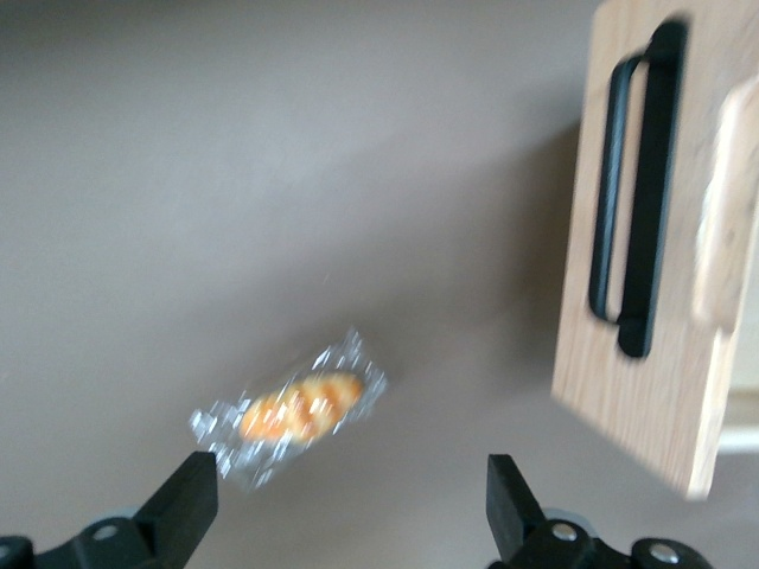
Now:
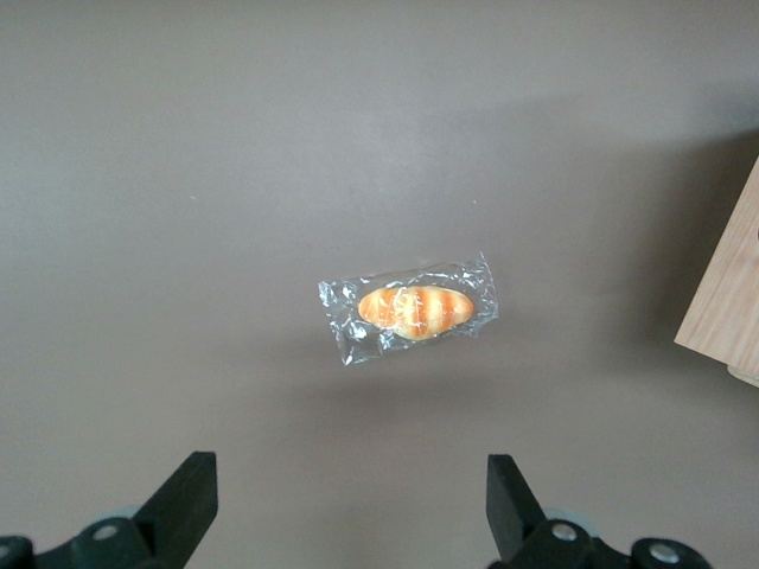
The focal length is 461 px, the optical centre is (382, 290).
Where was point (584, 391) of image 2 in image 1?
[492, 418]
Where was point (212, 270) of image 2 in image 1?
[68, 443]
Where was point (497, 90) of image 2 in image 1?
[310, 159]
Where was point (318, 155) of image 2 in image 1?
[141, 286]
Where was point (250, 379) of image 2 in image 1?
hidden
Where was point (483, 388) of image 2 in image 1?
[397, 451]
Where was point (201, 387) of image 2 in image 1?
out of view
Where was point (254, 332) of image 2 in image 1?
[141, 487]
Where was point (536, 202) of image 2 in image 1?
[388, 258]
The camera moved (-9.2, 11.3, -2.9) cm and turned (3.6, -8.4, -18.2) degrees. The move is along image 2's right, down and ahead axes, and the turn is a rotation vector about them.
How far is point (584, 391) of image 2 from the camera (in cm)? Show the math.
Match in image 1: (492, 418)
Lens distortion: small
With the camera's turn undone = (492, 418) rotated by (-3.6, 8.4, 18.2) degrees = (515, 496)
Parallax in y = 496 − 391 = 105 px
Pixels from centre = 496 − 290 = 206 px
Depth = (focal length × move down − pixels from centre × move ahead) / parallax = (461 × 11.3 − 206 × (-2.9)) / 105 = (5209.3 − (-597.4)) / 105 = 5806.7 / 105 = 55.3 cm
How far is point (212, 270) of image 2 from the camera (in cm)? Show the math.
Match in image 1: (68, 443)
Lens distortion: small
With the camera's turn undone = (68, 443) rotated by (-3.6, 8.4, 18.2) degrees = (121, 371)
Parallax in y = 371 − 270 = 101 px
Pixels from centre = 371 − 290 = 81 px
Depth = (focal length × move down − pixels from centre × move ahead) / parallax = (461 × 11.3 − 81 × (-2.9)) / 101 = (5209.3 − (-234.9)) / 101 = 5444.2 / 101 = 53.9 cm
